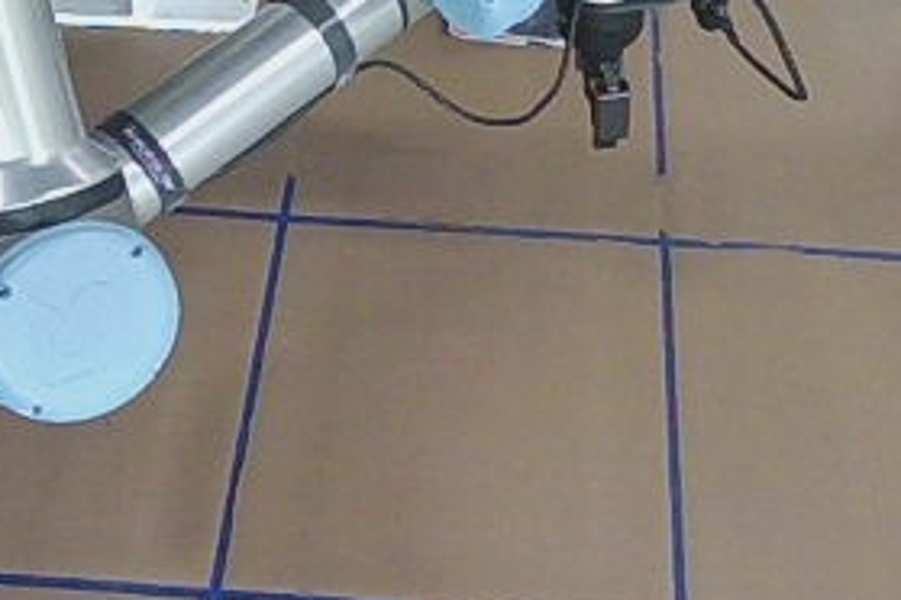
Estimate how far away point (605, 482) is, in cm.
108.4
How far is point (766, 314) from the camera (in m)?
1.189
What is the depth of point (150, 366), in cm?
67.3
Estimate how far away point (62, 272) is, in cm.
62.7
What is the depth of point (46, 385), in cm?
64.2
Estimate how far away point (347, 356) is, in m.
1.158
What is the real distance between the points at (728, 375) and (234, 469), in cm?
47.5
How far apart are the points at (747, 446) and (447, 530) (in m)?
0.291
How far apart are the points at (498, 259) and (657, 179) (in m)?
0.206
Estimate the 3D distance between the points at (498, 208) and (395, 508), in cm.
35.5
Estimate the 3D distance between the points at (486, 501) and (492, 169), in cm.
38.9
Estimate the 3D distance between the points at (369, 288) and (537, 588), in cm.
34.6
